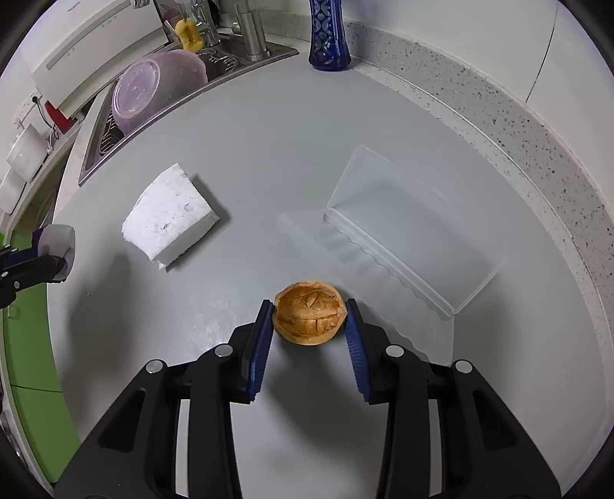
Which of the spot at (319, 372) and the spot at (197, 219) is at the front, depth-wise? Answer in a sentence.

The spot at (319, 372) sits closer.

Let me know how far beyond the spot at (175, 234) the spot at (351, 86) sits along the viewing direction. Answer in a sentence.

Depth difference is 3.2 inches.

Could you estimate how far the spot at (502, 332) is from the camera? Answer in a sentence.

It's 4.3 inches away.

